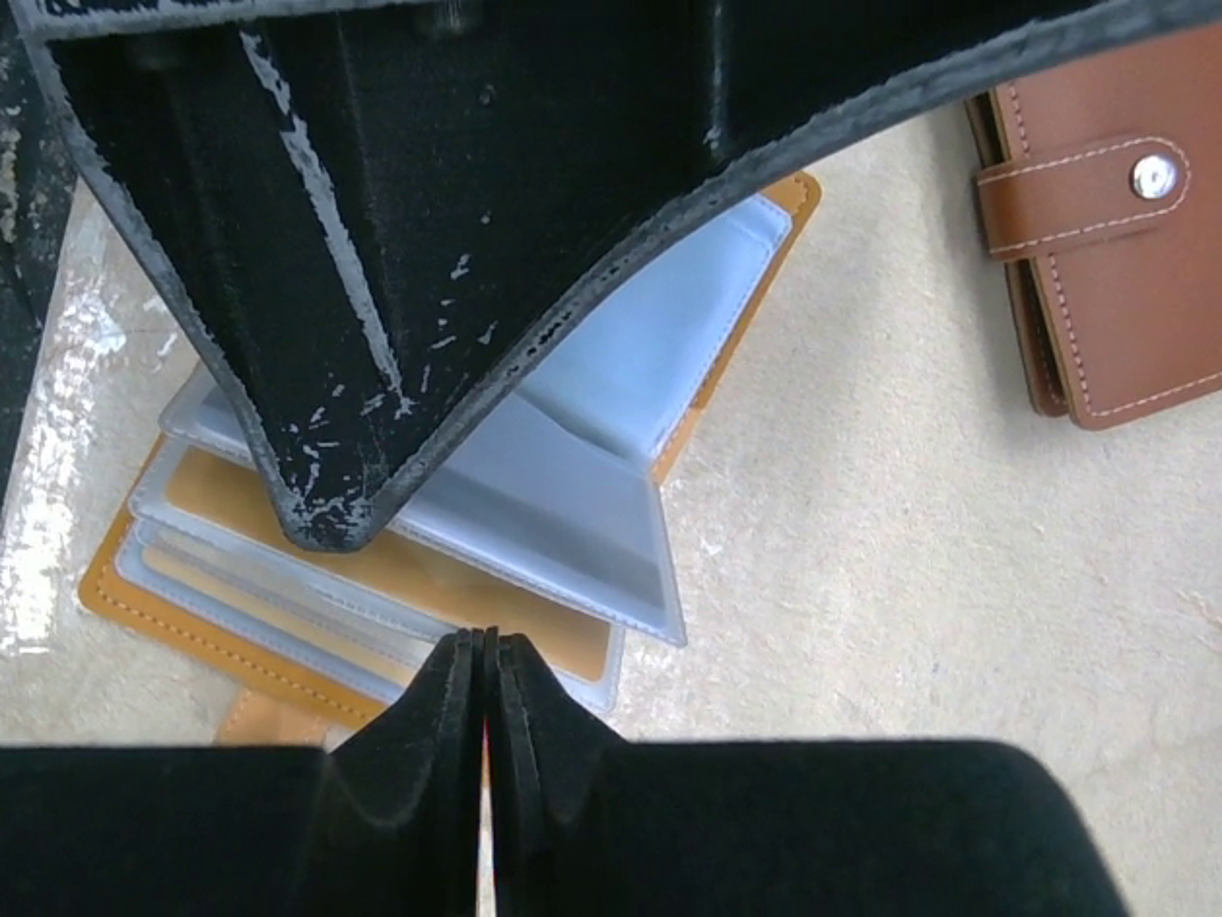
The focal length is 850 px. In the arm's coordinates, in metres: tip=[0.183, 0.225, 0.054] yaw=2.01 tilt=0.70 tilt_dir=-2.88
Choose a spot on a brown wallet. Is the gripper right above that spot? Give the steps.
Brown wallet: pixel (1143, 216)
Going straight down, the gripper lands at: (452, 606)
Error right in the image ≈ 0.151 m
Error up in the image ≈ 0.087 m
Image right, in the arm's axes = (cos(yaw), sin(yaw)) = (cos(2.01), sin(2.01)) = (-0.425, 0.905)
Image up, in the arm's axes = (-sin(yaw), cos(yaw)) = (-0.905, -0.425)
Move = error right · image right + error up · image up = 0.151 · (-0.425, 0.905) + 0.087 · (-0.905, -0.425) = (-0.143, 0.100) m
Target = tip + move = (0.183, 0.225) + (-0.143, 0.100) = (0.040, 0.325) m
Distance to move = √((-0.143)² + 0.100²) = 0.174 m
Lined up (within 0.02 m)? 0.174 ≥ 0.02, so no
